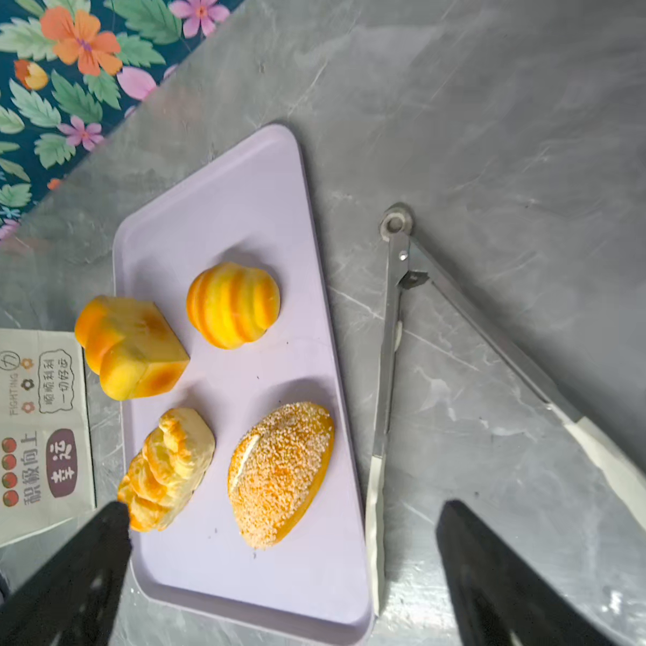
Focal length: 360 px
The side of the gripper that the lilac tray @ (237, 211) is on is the left.
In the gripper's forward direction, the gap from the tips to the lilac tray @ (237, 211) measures 28.8 cm.
